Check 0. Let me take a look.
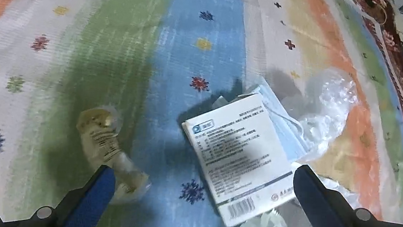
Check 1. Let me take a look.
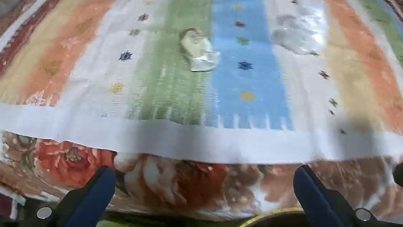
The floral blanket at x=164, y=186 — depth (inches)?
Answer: 9.7
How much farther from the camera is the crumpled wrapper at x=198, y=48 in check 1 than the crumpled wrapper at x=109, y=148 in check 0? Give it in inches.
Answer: 6.7
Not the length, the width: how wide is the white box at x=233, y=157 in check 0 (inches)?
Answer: 2.8
